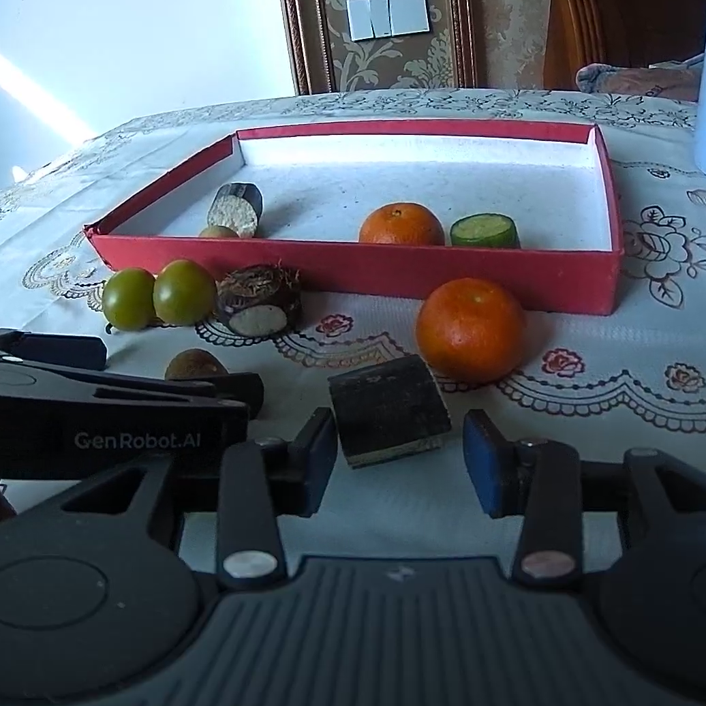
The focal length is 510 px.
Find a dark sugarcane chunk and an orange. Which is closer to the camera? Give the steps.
Dark sugarcane chunk: at (389, 409), depth ≈ 13.6 cm
Orange: at (469, 329), depth ≈ 18.4 cm
Comparison: 13.6 < 18.4
Closer: dark sugarcane chunk
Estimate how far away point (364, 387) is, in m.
0.140
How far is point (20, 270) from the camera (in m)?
0.337
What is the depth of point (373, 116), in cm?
55.0
